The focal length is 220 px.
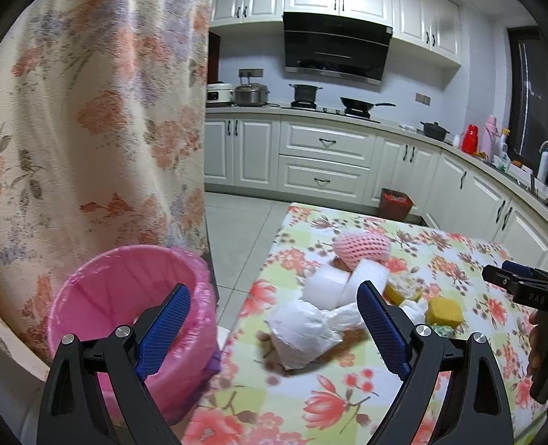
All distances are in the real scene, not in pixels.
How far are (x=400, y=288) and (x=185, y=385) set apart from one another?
1.065ft

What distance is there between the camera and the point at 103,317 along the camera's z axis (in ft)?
0.878

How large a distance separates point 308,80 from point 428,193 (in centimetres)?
149.0

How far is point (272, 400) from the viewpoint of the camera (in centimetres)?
19.0

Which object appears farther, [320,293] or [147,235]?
[147,235]

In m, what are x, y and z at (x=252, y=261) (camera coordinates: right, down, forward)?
(-0.128, 0.227, 1.276)

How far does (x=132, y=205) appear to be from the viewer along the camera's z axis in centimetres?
32.0

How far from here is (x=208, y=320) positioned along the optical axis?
0.627 feet

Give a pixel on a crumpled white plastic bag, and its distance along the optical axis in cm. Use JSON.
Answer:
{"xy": [305, 330], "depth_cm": 21.6}

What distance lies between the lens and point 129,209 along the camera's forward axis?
319mm

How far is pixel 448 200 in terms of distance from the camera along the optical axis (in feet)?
4.048

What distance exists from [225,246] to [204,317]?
121.2 cm

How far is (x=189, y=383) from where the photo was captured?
17.0 centimetres

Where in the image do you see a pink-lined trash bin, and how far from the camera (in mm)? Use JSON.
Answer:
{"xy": [131, 312], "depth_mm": 321}

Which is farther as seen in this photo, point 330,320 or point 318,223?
point 318,223

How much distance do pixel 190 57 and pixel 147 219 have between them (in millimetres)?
394

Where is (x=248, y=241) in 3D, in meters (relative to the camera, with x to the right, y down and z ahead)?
(-0.165, 0.124, 1.431)

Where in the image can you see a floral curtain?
(94,132)

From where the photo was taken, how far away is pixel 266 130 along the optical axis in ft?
5.282
